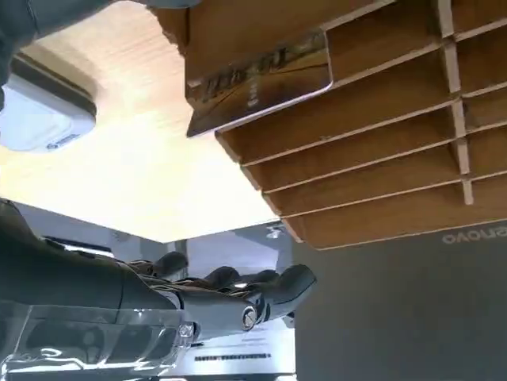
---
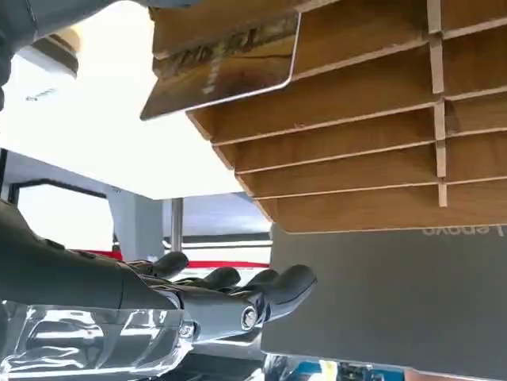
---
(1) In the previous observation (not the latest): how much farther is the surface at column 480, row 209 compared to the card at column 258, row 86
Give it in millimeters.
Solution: 75
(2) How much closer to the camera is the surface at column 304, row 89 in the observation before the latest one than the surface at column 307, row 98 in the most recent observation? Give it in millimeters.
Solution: 51
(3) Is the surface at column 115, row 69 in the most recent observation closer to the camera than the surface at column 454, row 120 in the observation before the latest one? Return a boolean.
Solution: False
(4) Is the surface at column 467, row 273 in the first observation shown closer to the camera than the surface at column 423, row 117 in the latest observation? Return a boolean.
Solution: False
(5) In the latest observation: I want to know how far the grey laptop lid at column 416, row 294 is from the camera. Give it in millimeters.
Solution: 313
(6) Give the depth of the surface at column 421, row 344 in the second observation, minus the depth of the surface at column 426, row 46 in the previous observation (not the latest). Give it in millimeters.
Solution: 164
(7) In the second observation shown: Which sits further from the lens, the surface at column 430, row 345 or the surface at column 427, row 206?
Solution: surface at column 430, row 345
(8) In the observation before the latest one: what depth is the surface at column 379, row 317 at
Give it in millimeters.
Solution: 323
